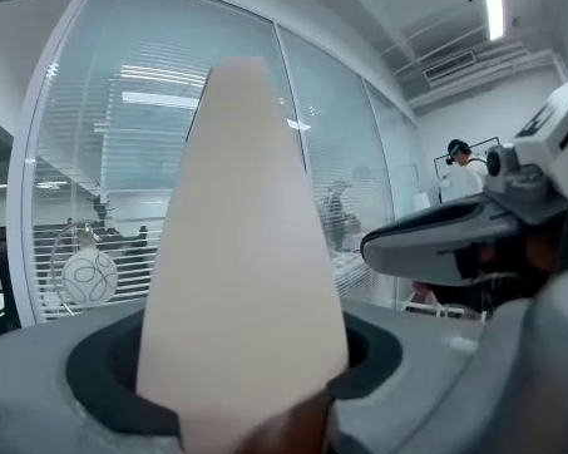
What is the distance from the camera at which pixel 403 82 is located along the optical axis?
262.2 centimetres

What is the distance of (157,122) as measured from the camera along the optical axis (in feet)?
1.58

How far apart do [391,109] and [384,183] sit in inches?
48.61

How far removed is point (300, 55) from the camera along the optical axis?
0.94 m

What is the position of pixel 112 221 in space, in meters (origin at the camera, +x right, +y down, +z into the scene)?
(-0.502, -0.003, 0.419)

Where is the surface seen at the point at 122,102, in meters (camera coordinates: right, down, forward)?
(-0.514, -0.406, 0.393)

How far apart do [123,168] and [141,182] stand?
0.07m

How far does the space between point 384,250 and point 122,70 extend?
0.86m

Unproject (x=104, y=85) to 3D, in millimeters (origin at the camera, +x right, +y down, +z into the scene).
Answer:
(-572, -462, 341)

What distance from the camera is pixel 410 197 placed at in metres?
1.95

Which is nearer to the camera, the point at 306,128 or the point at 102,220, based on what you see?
the point at 102,220

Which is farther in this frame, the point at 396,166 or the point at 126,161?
the point at 396,166

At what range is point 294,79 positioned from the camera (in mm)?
879

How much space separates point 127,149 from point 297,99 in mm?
853

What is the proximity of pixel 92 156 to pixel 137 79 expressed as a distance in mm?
324

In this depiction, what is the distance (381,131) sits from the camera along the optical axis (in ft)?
5.21

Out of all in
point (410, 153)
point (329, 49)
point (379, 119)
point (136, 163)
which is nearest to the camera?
point (136, 163)

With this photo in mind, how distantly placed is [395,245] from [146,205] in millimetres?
623

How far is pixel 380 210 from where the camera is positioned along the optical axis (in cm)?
139.7

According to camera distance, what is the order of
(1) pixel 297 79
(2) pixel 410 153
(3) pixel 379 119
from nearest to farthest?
(1) pixel 297 79 < (3) pixel 379 119 < (2) pixel 410 153

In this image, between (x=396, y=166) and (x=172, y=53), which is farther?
(x=396, y=166)

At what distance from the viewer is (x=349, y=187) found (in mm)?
1124

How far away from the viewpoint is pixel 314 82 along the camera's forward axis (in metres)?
0.99
